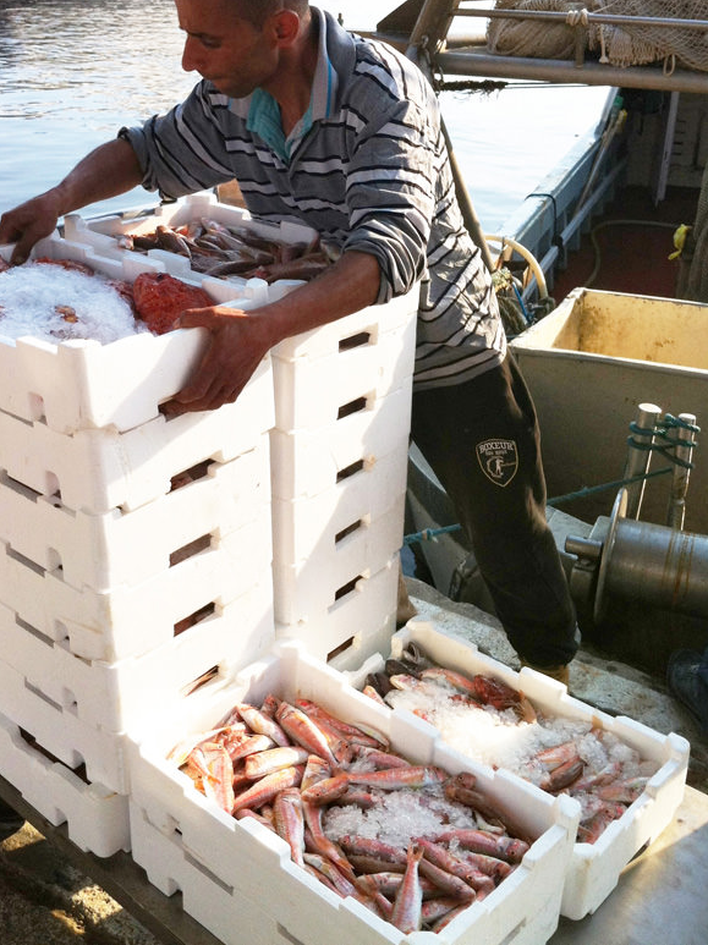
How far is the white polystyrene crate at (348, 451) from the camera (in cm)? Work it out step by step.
Edge pixels: (271, 472), (410, 426)
Real size ~ 37.7 cm
Size in pixels = sqrt((410 - 271)**2 + (472 - 426)**2) = 146 px
Focal length ~ 990 px
Distance from the camera = focal length * real size / size in pixels = 990 * 37.7 / 146 = 255.6 cm
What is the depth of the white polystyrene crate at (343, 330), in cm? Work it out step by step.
Edge pixels: (272, 354), (417, 293)
Real size ~ 39.3 cm
Size in pixels = sqrt((417 - 272)**2 + (354 - 293)**2) = 157 px
Distance from the camera = focal length * real size / size in pixels = 990 * 39.3 / 157 = 247.8 cm
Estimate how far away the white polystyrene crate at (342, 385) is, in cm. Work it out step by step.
Edge pixels: (275, 397), (412, 359)
Real size ~ 35.7 cm
Size in pixels = sqrt((412 - 275)**2 + (397 - 359)**2) = 142 px
Distance from the camera = focal length * real size / size in pixels = 990 * 35.7 / 142 = 248.9 cm
